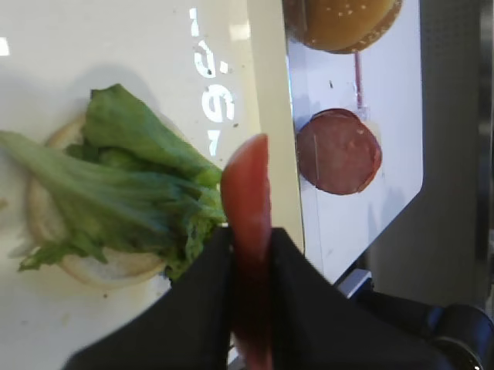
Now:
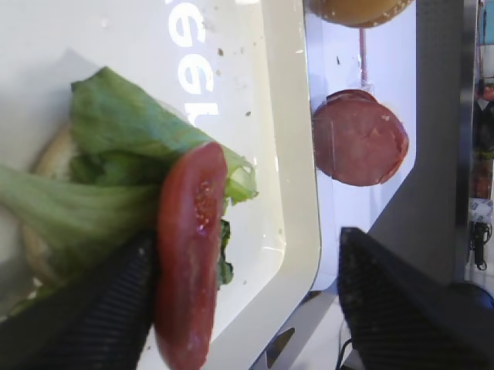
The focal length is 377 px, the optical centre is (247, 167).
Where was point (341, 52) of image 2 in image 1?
[334, 76]
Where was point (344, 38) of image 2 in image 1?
[337, 65]
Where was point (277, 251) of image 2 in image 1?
hidden
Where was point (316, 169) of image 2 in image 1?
[301, 179]
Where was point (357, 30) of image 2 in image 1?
[352, 57]
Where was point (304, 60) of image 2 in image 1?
[287, 82]
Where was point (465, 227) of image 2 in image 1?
[485, 259]
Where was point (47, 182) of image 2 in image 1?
[63, 159]
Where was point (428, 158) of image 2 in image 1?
[445, 186]
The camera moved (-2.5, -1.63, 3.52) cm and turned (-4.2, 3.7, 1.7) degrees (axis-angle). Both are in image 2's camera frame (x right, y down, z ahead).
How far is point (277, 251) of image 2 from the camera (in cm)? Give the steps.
Match in image 1: hidden, so can't triangulate
Depth ≈ 27.3 cm
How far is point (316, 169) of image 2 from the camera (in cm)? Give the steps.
Match in image 1: (301, 179)
Lens distortion: small
Without the rotation = (301, 179) rotated by (4.2, -3.7, -1.7) degrees = (276, 150)
Shift in x = 276 - 316 = -40 px
Pixels from centre = 276 - 247 = 29 px
Depth = (focal length · move right - pixels from centre · move ahead) / shift = (377 · (-2.5) - 29 · 3.52) / (-40) = (-942.5 - 102.08) / (-40) = -1044.58 / (-40) = 26.1 cm
